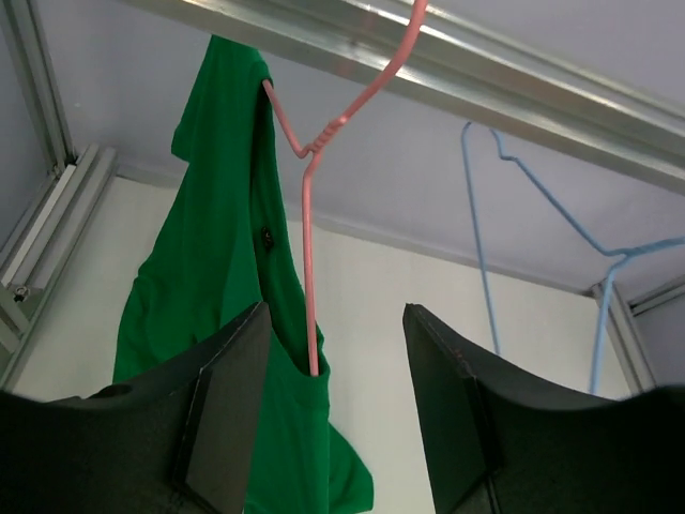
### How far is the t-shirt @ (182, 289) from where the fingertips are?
I'd put it at 40.4 cm.

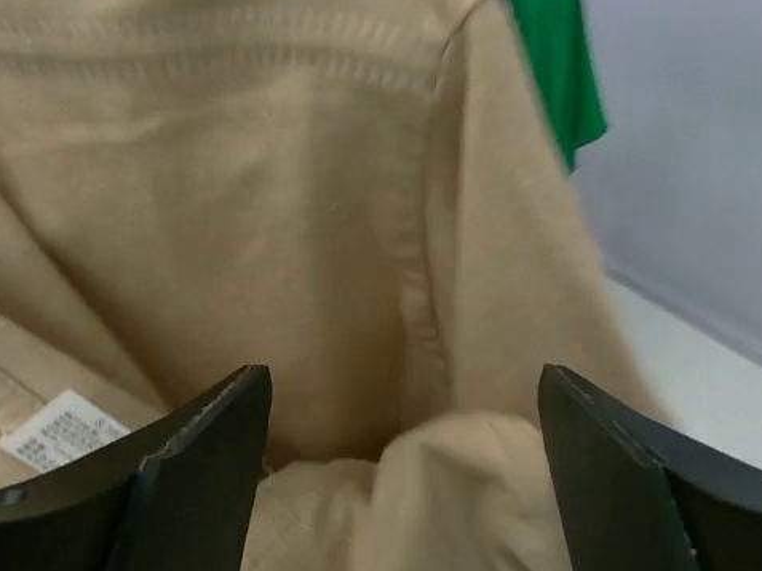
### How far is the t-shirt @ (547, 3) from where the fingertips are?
I'd put it at 43.4 cm.

